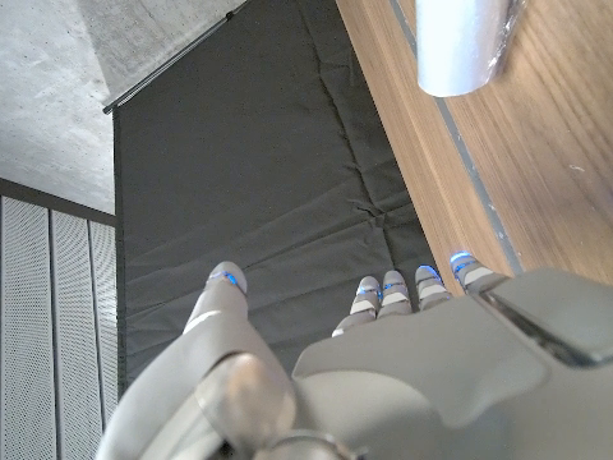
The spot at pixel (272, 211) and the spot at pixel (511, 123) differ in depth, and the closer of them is the spot at pixel (511, 123).
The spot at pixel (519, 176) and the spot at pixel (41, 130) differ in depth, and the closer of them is the spot at pixel (519, 176).
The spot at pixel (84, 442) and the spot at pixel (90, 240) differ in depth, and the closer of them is the spot at pixel (84, 442).
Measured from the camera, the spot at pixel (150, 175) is 94.9 cm away.
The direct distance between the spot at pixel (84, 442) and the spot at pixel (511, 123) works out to 186.4 cm.
